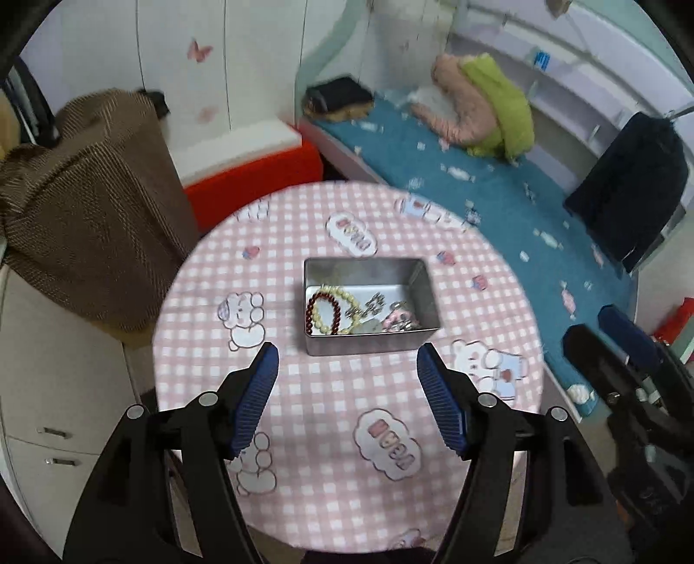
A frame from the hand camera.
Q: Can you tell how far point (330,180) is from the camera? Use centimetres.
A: 134.8 centimetres
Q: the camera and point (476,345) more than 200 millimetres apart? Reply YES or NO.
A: YES
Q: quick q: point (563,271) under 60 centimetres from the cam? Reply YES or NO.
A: NO
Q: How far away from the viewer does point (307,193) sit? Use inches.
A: 17.6 inches
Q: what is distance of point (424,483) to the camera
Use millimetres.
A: 228 millimetres
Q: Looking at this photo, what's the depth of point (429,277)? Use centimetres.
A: 29.7 centimetres
